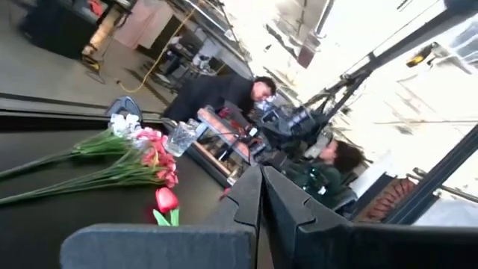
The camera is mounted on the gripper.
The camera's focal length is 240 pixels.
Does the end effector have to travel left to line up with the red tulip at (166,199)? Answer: yep
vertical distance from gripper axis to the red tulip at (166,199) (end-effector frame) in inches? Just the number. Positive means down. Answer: 7.7
